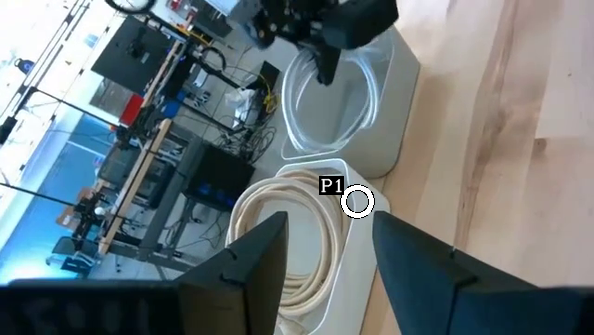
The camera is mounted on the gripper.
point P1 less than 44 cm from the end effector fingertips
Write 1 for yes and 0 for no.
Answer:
1
